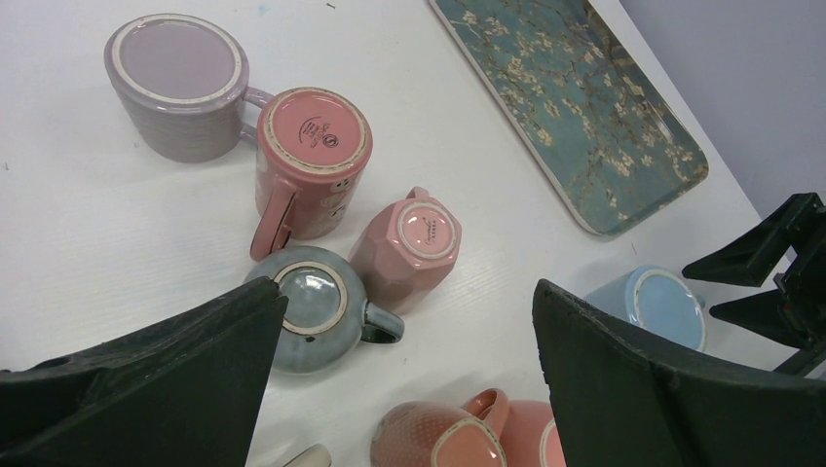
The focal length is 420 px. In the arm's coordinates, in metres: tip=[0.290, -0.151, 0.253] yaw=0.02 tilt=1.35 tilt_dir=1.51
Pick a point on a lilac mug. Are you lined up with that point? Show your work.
Lilac mug: pixel (176, 62)
Spot straight below the gripper: (330, 361)
Gap right in the image ~ -0.147 m
Gap up in the image ~ 0.216 m
Image right, in the arm's axes = (cos(yaw), sin(yaw)) = (cos(0.02), sin(0.02)) = (1.000, 0.020)
Image up, in the arm's axes = (-sin(yaw), cos(yaw)) = (-0.020, 1.000)
Move = gap right * image right + gap up * image up = -0.147 * (1.000, 0.020) + 0.216 * (-0.020, 1.000) = (-0.151, 0.213) m
Target = tip + move = (0.290, -0.151) + (-0.151, 0.213) = (0.139, 0.062) m
Length of the move = sqrt((-0.151)**2 + 0.213**2) = 0.261 m
Lined up (within 0.02 m)? 0.261 >= 0.02, so no
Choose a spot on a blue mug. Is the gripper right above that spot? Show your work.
Blue mug: pixel (646, 299)
Spot straight below the gripper: (330, 361)
Gap right in the image ~ 0.292 m
Gap up in the image ~ 0.074 m
Image right, in the arm's axes = (cos(yaw), sin(yaw)) = (cos(0.02), sin(0.02)) = (1.000, 0.020)
Image up, in the arm's axes = (-sin(yaw), cos(yaw)) = (-0.020, 1.000)
Move = gap right * image right + gap up * image up = 0.292 * (1.000, 0.020) + 0.074 * (-0.020, 1.000) = (0.291, 0.080) m
Target = tip + move = (0.290, -0.151) + (0.291, 0.080) = (0.581, -0.071) m
Length of the move = sqrt(0.291**2 + 0.080**2) = 0.302 m
Lined up (within 0.02 m)? 0.302 >= 0.02, so no
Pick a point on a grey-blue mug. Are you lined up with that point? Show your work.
Grey-blue mug: pixel (334, 318)
Spot straight below the gripper: (330, 361)
Gap right in the image ~ -0.003 m
Gap up in the image ~ 0.026 m
Image right, in the arm's axes = (cos(yaw), sin(yaw)) = (cos(0.02), sin(0.02)) = (1.000, 0.020)
Image up, in the arm's axes = (-sin(yaw), cos(yaw)) = (-0.020, 1.000)
Move = gap right * image right + gap up * image up = -0.003 * (1.000, 0.020) + 0.026 * (-0.020, 1.000) = (-0.004, 0.026) m
Target = tip + move = (0.290, -0.151) + (-0.004, 0.026) = (0.286, -0.125) m
Length of the move = sqrt((-0.004)**2 + 0.026**2) = 0.026 m
Lined up (within 0.02 m)? 0.026 >= 0.02, so no
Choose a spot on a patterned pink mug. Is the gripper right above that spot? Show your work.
Patterned pink mug: pixel (314, 128)
Spot straight below the gripper: (330, 361)
Gap right in the image ~ -0.036 m
Gap up in the image ~ 0.161 m
Image right, in the arm's axes = (cos(yaw), sin(yaw)) = (cos(0.02), sin(0.02)) = (1.000, 0.020)
Image up, in the arm's axes = (-sin(yaw), cos(yaw)) = (-0.020, 1.000)
Move = gap right * image right + gap up * image up = -0.036 * (1.000, 0.020) + 0.161 * (-0.020, 1.000) = (-0.039, 0.160) m
Target = tip + move = (0.290, -0.151) + (-0.039, 0.160) = (0.251, 0.009) m
Length of the move = sqrt((-0.039)**2 + 0.160**2) = 0.165 m
Lined up (within 0.02 m)? 0.165 >= 0.02, so no
